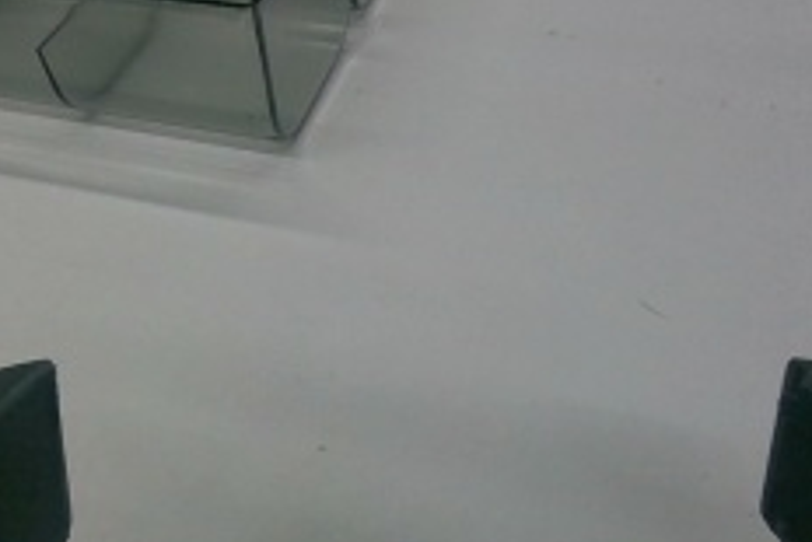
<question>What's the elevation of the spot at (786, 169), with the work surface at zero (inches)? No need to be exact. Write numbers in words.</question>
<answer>Zero inches</answer>
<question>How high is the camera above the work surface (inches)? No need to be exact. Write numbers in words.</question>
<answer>Five inches</answer>
